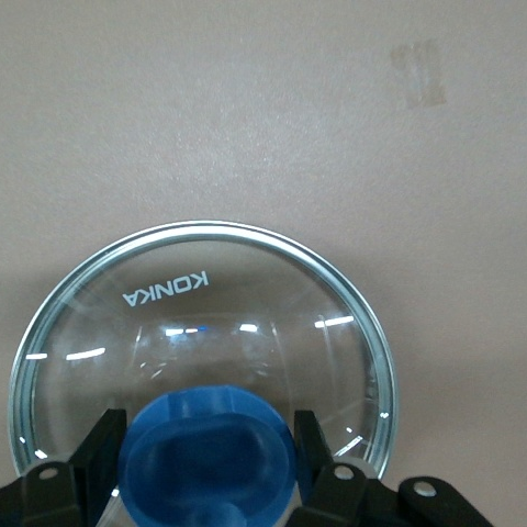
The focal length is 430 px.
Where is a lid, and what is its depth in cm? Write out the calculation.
Location: (190, 304)
Endpoints: (20, 346), (388, 349)
Span in pixels = √((388 - 20)² + (349 - 346)²) = 368 px
True span ≈ 16.2 cm
Depth = focal length · true span / span in pixels = 430 · 16.2 / 368 = 18.9 cm
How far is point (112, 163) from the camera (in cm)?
18.9
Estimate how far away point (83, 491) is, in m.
0.114
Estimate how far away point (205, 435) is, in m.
0.141
